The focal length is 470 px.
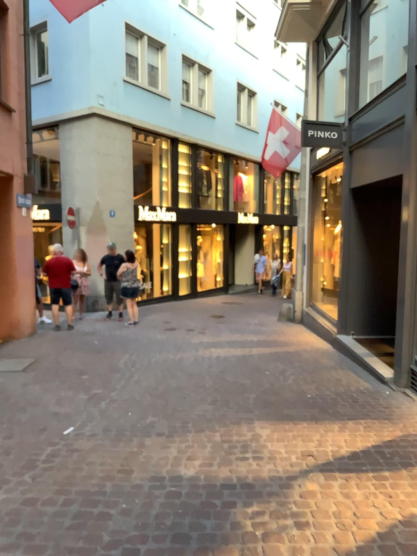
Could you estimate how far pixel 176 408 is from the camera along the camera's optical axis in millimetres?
4355

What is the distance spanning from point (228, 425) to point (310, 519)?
151 cm

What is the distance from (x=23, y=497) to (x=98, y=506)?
1.45 ft

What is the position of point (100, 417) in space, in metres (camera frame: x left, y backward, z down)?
(0.93, -4.07, 1.26)

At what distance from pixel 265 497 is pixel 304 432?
112cm

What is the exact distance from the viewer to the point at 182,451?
10.9 ft

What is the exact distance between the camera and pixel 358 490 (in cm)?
271

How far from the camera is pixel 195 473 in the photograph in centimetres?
297

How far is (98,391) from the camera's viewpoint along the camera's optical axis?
192 inches

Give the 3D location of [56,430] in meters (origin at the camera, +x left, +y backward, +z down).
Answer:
(1.20, -3.73, 1.25)

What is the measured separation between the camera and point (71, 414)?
13.5 feet

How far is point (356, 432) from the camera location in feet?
12.0

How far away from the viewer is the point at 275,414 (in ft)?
13.6

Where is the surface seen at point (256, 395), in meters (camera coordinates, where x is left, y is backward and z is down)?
(-0.49, -4.76, 1.25)

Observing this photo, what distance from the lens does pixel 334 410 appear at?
4.22 m
